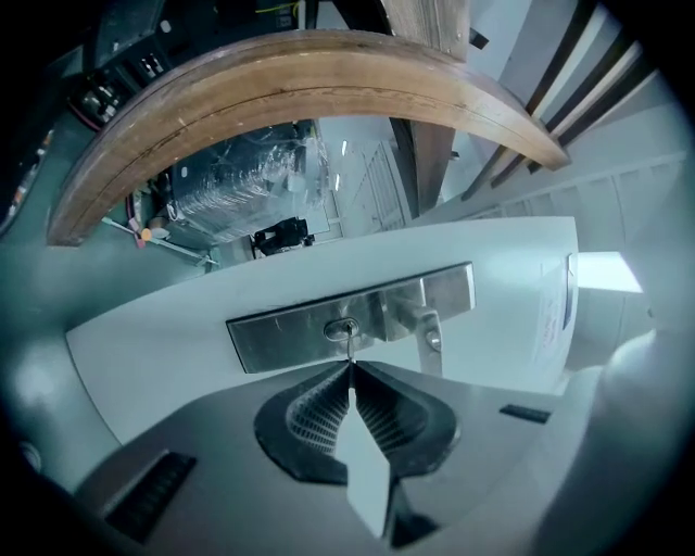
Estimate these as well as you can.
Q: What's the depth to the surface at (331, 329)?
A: about 17.8 centimetres
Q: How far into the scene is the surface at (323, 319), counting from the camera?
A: about 17.6 centimetres
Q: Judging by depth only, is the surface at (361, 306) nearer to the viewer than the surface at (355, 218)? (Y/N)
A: Y
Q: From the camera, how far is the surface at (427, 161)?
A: about 76.5 centimetres
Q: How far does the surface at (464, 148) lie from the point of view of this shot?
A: about 233.2 centimetres
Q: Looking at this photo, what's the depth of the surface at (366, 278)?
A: about 18.7 centimetres
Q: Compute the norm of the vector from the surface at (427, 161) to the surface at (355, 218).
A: about 369.5 centimetres
